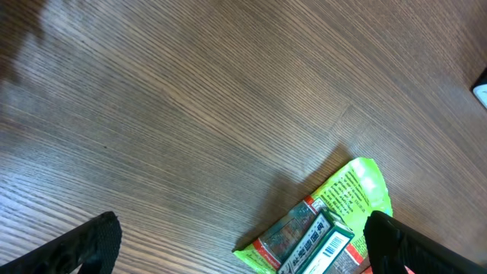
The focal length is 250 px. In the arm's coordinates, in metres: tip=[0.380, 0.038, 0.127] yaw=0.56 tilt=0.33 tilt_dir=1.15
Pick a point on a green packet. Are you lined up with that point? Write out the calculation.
Green packet: pixel (352, 192)
Going straight down, the gripper lands at: (201, 133)
Gap right in the picture ≈ 0.159 m
Gap up in the picture ≈ -0.072 m
Picture right, in the arm's axes = (cos(yaw), sin(yaw)) = (cos(0.56), sin(0.56)) = (0.847, 0.531)
Picture up, in the arm's axes = (-sin(yaw), cos(yaw)) = (-0.531, 0.847)
Move = gap right * picture right + gap up * picture up = 0.159 * (0.847, 0.531) + (-0.072) * (-0.531, 0.847) = (0.173, 0.023) m
Goal = tip + move = (0.380, 0.038) + (0.173, 0.023) = (0.553, 0.061) m
Length of the move = sqrt(0.173^2 + 0.023^2) = 0.175 m
Lined up (within 0.02 m)? 0.175 >= 0.02, so no
